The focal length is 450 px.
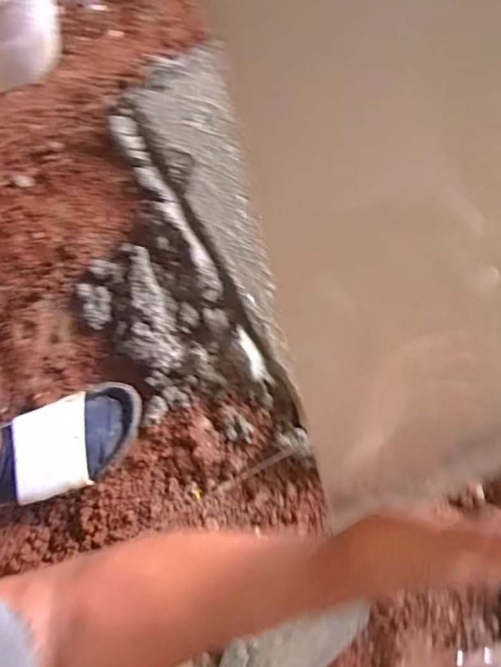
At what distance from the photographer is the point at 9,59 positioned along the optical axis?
70.9 centimetres

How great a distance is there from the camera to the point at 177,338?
0.615 metres

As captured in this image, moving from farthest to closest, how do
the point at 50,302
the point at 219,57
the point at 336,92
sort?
the point at 336,92 → the point at 219,57 → the point at 50,302

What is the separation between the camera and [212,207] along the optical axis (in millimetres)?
637

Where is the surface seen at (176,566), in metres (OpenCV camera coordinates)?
(-0.047, 0.149, 0.320)

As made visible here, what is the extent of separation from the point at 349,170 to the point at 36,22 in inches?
23.56

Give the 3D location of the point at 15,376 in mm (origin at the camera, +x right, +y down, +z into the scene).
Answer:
(-305, 48, 623)

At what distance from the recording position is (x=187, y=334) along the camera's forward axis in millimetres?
614

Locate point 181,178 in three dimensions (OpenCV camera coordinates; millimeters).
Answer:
(-101, -239, 663)

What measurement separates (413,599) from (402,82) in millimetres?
781

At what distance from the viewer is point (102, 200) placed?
2.269 ft

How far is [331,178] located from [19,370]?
66.3cm

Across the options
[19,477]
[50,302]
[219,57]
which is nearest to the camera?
[19,477]

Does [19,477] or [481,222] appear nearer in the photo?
[19,477]

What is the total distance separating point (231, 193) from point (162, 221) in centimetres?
10.7

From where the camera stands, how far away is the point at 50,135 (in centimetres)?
72.8

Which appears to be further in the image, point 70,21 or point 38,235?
point 70,21

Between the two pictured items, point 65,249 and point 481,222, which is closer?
point 65,249

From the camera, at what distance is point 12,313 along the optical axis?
0.653m

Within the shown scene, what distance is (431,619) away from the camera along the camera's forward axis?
19.78 inches

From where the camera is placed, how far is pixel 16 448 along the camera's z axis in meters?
0.540

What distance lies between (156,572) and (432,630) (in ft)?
1.122

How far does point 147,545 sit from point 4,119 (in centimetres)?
74.3
